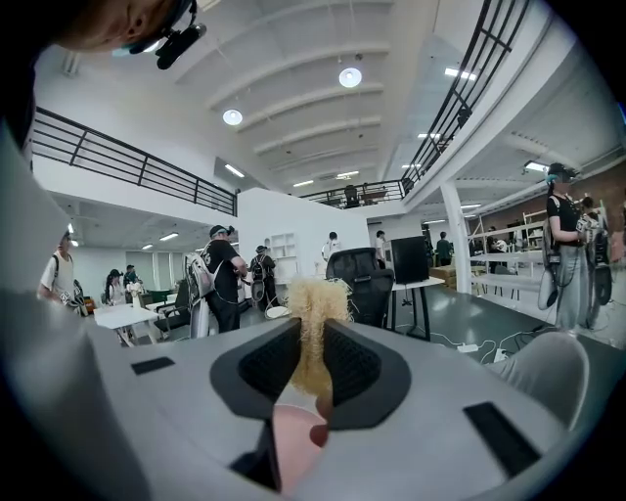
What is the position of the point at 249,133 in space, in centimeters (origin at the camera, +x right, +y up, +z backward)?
(-228.6, 406.2, -432.8)

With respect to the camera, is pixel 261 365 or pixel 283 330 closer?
pixel 261 365

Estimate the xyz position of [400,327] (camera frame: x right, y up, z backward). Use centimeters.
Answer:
(126.1, -118.0, -177.2)

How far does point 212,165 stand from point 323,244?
13.835 ft

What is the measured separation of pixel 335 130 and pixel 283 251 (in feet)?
15.835

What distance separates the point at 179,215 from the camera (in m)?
2.667

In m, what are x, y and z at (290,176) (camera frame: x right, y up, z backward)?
(-1.003, 3.146, -6.311)

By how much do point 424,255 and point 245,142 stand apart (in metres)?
6.451

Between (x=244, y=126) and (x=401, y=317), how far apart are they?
268.56 inches

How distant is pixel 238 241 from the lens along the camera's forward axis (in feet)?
13.895

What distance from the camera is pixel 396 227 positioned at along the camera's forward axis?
16.568 ft

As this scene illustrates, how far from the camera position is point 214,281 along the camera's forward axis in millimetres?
1181

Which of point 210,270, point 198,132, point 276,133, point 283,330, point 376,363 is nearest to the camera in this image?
point 376,363

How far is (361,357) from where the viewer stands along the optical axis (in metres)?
0.063

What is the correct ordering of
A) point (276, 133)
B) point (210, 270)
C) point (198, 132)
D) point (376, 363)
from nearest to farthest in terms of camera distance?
point (376, 363)
point (210, 270)
point (198, 132)
point (276, 133)

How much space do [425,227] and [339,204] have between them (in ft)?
11.927

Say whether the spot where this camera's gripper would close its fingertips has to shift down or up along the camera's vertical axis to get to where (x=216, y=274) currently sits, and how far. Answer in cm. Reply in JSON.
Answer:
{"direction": "down", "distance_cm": 21.4}

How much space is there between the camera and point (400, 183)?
4933 mm

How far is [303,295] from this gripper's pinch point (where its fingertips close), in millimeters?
16

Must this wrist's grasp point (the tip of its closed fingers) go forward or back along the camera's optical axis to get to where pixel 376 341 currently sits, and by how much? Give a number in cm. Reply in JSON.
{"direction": "back", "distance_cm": 4.2}

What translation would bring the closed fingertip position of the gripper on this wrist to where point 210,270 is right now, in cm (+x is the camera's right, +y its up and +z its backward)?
(-93.7, -17.9, -108.2)

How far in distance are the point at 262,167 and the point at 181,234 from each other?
14.072 ft

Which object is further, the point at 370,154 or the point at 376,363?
the point at 370,154

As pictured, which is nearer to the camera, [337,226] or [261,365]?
[261,365]

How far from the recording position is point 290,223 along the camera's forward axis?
13.219ft

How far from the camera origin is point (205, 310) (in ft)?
3.743

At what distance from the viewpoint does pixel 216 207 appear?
154.90 inches
